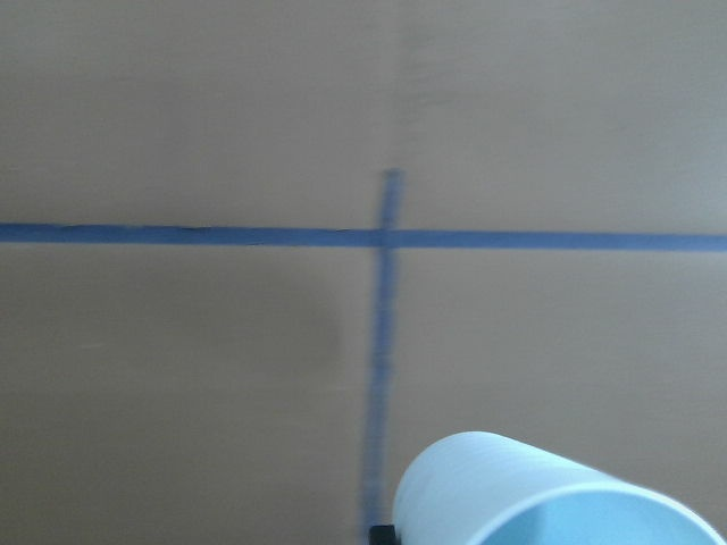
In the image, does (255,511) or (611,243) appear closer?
(255,511)

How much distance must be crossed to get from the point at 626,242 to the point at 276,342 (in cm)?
20.9

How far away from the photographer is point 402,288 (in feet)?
0.957

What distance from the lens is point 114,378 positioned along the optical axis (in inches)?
10.76

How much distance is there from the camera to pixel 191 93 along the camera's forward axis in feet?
0.921

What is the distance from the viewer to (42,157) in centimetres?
27.1

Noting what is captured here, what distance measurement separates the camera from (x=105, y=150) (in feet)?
0.903

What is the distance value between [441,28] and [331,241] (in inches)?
5.31

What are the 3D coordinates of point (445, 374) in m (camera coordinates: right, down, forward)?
(0.045, 0.055, 0.294)

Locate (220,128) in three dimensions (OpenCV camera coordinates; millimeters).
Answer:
(-76, -78, 282)

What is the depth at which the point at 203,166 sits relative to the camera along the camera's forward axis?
281 millimetres

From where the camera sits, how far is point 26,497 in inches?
10.51

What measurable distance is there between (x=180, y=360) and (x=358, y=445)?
0.346 feet

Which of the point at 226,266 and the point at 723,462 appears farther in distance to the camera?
the point at 723,462

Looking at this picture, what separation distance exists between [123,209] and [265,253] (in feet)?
0.251

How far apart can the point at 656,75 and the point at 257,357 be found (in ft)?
0.926

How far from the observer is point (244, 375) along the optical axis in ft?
0.922

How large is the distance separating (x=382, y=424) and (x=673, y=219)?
0.208m

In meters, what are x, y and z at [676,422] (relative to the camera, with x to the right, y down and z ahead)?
(0.184, 0.087, 0.311)

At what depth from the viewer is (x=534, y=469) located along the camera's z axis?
0.636 feet

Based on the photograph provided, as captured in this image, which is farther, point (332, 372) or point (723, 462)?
point (723, 462)
